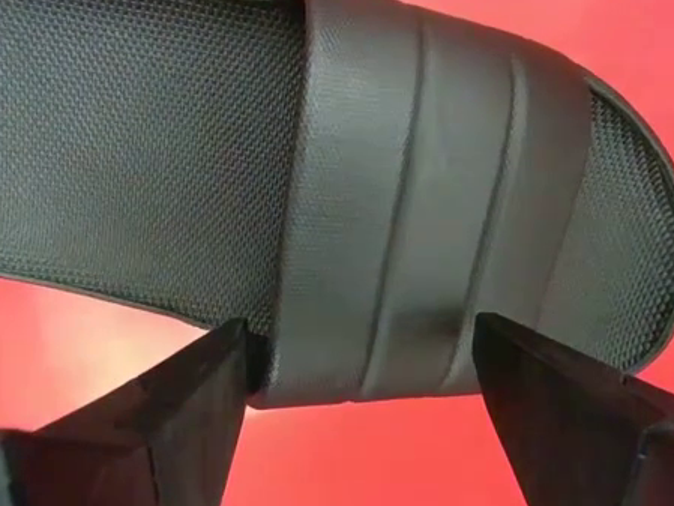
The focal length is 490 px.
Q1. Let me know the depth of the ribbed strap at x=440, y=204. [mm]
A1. ~101 millimeters.

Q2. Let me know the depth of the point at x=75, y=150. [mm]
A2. ~109 millimeters.

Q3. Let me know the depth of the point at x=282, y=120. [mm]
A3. ~107 millimeters.

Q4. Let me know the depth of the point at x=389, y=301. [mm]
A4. ~105 millimeters.

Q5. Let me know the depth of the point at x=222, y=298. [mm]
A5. ~116 millimeters.

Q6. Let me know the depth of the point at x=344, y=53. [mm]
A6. ~89 millimeters.

